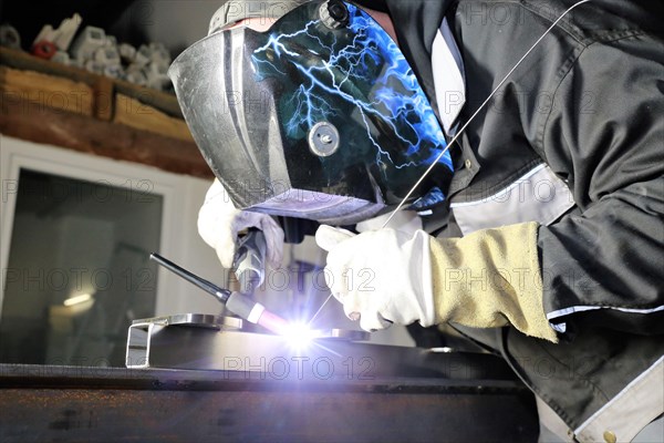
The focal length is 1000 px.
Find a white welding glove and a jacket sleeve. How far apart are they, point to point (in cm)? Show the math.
White welding glove: pixel (439, 278), depth ≈ 122.2 cm
Jacket sleeve: pixel (609, 189), depth ≈ 125.4 cm
Difference in the image plane ≈ 24.1 cm
Depth difference = 125.4 − 122.2 = 3.2 cm
Total distance = √(difference in the image plane² + depth difference²) = √(24.1² + 3.2²) = 24.3 cm
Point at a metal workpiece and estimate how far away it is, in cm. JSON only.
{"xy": [292, 354], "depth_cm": 142.8}
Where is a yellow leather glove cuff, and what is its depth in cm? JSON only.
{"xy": [490, 280], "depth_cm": 122.0}
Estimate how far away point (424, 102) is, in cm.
142.8
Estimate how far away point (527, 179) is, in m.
1.39
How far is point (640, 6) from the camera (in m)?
1.32
